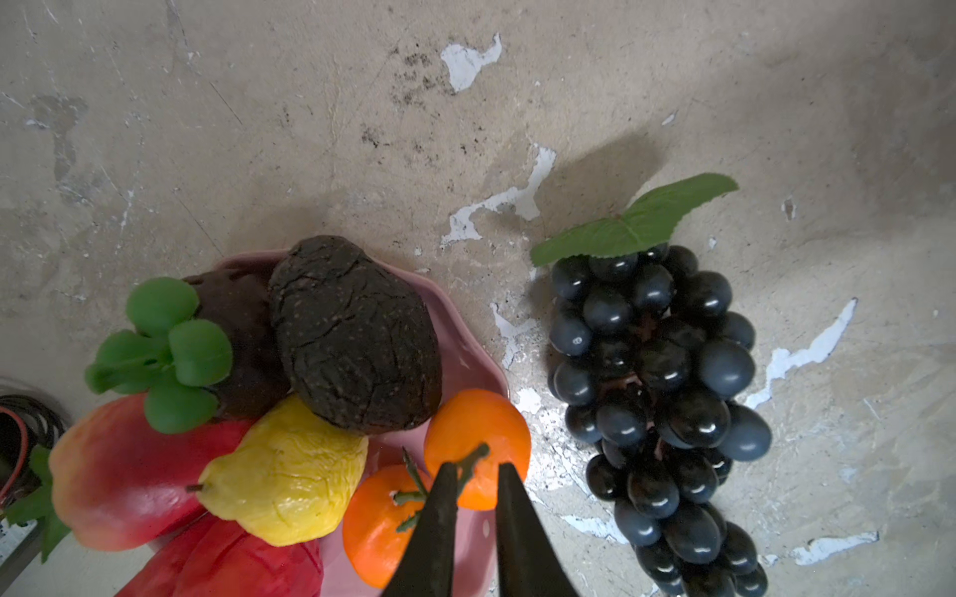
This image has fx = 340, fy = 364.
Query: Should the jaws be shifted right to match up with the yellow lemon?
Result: No.
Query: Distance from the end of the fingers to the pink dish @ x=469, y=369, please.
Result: Around 7.0 cm to the pink dish.
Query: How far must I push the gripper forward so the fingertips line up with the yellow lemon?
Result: Approximately 1.7 cm.
